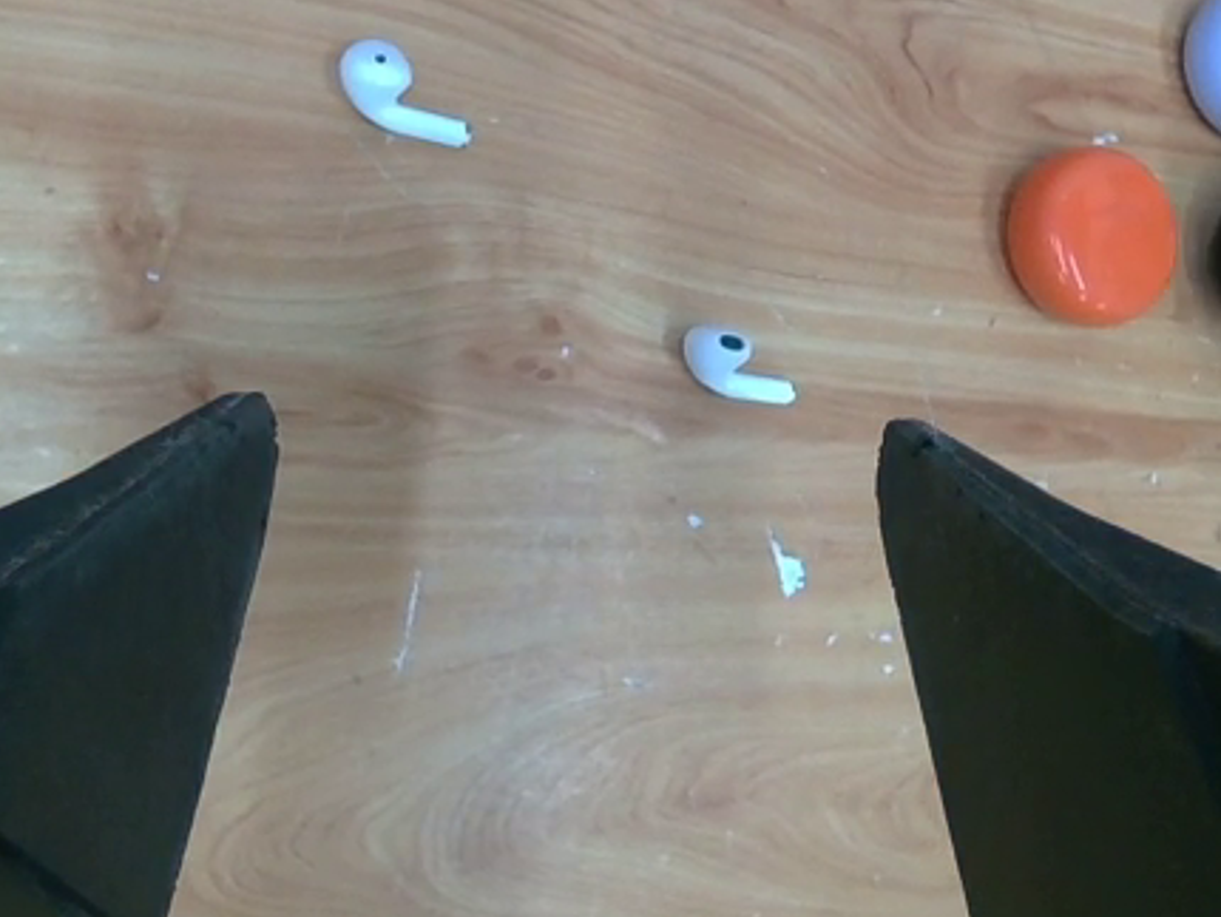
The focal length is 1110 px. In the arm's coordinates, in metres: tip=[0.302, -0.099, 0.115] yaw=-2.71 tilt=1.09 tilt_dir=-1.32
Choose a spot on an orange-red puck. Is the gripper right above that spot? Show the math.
Orange-red puck: at (1088, 231)
Where the gripper would land: (421, 461)
Offset right in the picture: about 0.168 m
Offset up in the picture: about 0.064 m
Picture right, in the arm's axes = (cos(yaw), sin(yaw)) = (cos(-2.71), sin(-2.71)) = (-0.908, -0.418)
Picture up, in the arm's axes = (-sin(yaw), cos(yaw)) = (0.418, -0.908)
Move = offset right * picture right + offset up * picture up = 0.168 * (-0.908, -0.418) + 0.064 * (0.418, -0.908) = (-0.126, -0.128) m
Target = tip + move = (0.302, -0.099) + (-0.126, -0.128) = (0.176, -0.227) m
Distance to move = sqrt((-0.126)^2 + (-0.128)^2) = 0.180 m
Lined up (within 0.02 m)? 0.180 >= 0.02, so no
